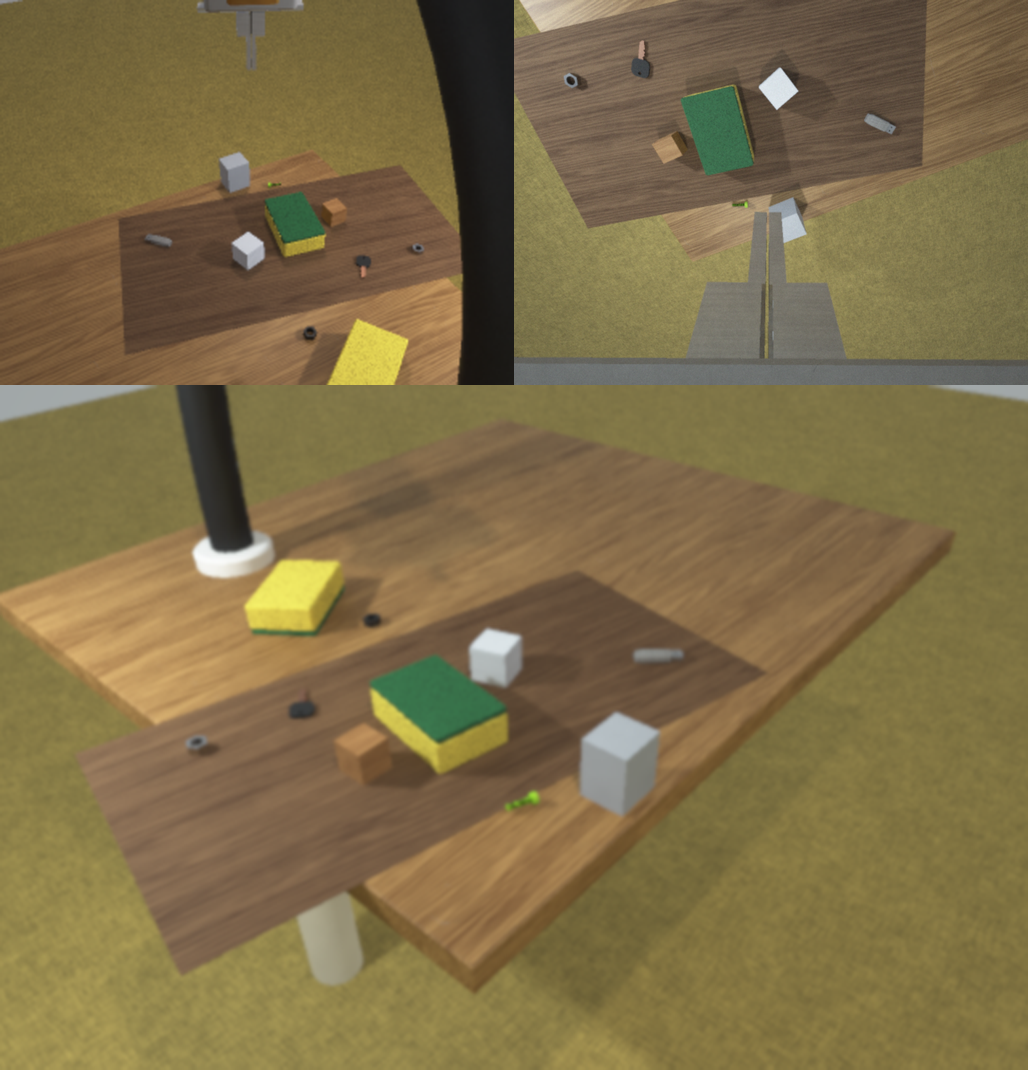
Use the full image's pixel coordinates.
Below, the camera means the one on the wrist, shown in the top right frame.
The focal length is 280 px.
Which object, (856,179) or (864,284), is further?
(864,284)

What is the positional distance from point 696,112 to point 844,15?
22.2 cm

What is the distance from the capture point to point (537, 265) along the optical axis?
4.742 feet

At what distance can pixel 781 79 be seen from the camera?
1.139ft

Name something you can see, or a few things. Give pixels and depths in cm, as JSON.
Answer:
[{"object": "USB stick", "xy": [879, 124], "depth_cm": 39.8}, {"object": "bolt", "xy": [741, 204], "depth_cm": 45.0}, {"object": "block", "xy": [789, 219], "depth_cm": 40.8}, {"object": "sponge", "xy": [719, 129], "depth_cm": 36.9}, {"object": "key", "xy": [640, 63], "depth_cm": 36.5}, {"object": "cube", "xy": [778, 88], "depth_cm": 35.2}]

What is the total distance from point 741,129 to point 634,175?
0.190 meters

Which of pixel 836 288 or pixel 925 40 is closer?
pixel 925 40

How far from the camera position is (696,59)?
0.368 meters

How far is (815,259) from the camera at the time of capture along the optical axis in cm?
146.8

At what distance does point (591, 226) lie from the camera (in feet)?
1.528

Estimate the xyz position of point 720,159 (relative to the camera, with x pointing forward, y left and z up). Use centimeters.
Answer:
(38.7, 6.9, 4.5)

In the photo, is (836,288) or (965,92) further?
(836,288)

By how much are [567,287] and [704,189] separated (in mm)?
1531

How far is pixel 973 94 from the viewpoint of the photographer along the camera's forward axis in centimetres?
39.4

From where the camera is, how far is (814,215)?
468 mm

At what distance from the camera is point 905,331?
170.1 cm

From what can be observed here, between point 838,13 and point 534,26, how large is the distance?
1.209 meters

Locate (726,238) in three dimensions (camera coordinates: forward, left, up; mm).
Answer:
(482, 75, -79)
